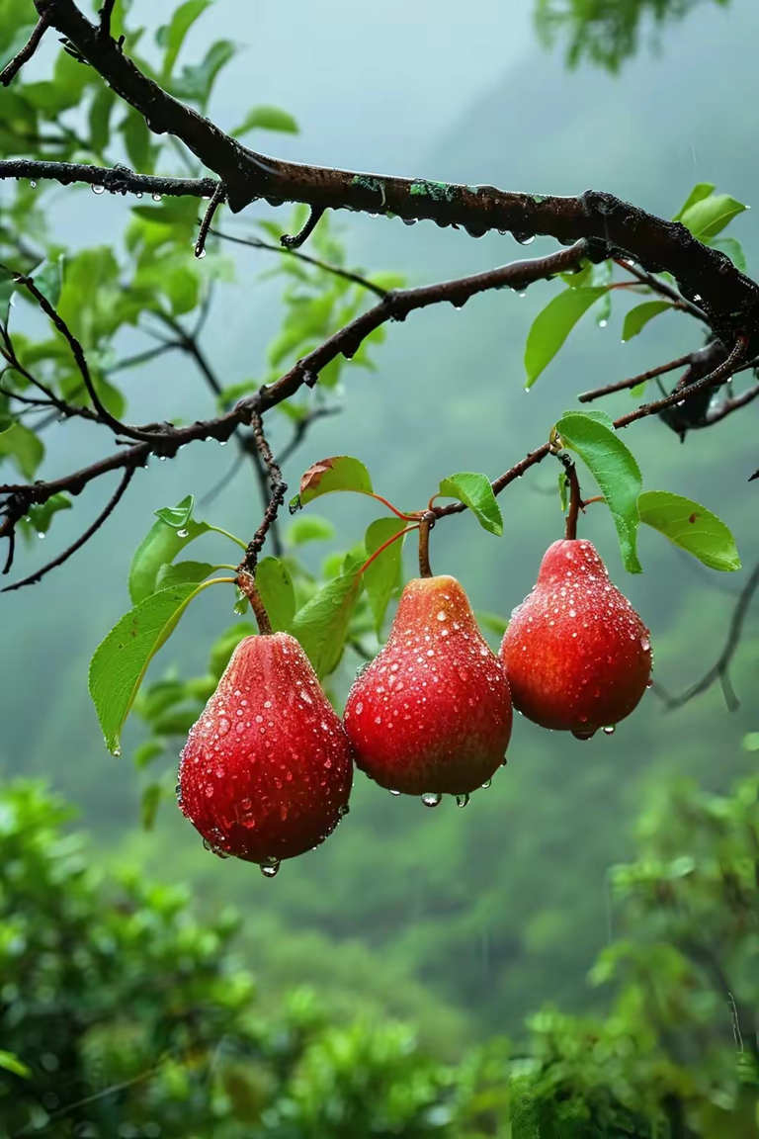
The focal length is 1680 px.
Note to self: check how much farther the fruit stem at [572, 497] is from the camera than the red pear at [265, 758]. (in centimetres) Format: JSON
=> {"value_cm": 9.9}
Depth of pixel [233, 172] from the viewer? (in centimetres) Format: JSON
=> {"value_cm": 61.6}
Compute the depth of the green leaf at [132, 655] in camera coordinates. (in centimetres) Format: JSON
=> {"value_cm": 66.0}
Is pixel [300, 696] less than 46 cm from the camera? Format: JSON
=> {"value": false}
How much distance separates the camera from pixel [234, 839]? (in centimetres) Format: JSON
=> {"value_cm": 63.5}
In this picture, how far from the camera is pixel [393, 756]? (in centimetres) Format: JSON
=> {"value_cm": 65.6}
